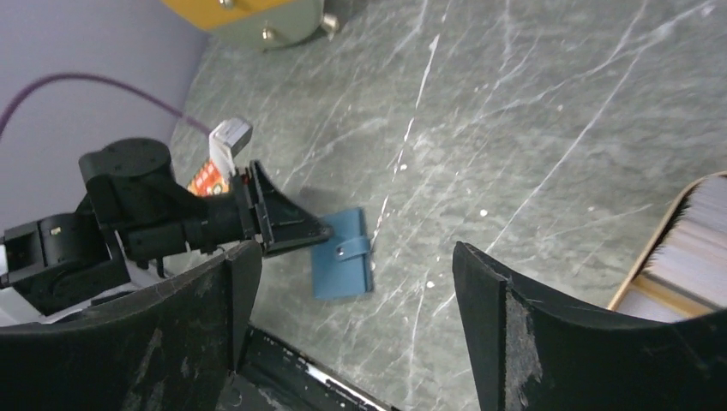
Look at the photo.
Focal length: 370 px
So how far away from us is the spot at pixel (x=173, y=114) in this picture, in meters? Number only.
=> 0.725
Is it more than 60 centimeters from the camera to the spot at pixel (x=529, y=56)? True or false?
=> false
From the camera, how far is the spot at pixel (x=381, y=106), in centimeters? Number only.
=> 48.7
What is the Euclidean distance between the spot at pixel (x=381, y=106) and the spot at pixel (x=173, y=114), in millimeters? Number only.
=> 469
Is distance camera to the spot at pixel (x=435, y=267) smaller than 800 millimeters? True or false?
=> true
